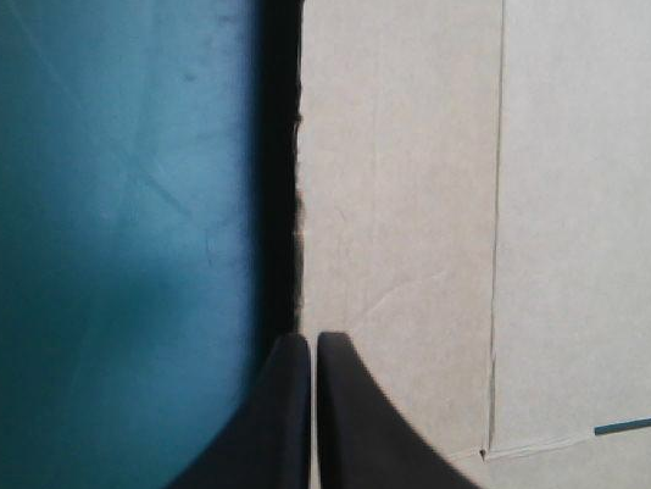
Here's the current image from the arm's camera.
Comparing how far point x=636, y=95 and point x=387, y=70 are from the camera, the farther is point x=636, y=95.
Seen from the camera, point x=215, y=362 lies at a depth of 20.3 centimeters.
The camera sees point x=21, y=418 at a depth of 18.0 centimeters.
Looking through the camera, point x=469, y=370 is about 24.5 centimeters away.
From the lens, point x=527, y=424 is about 26.0 centimeters away.
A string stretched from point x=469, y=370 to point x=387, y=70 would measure 12.2 centimeters.
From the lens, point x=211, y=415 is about 20.4 centimeters away.
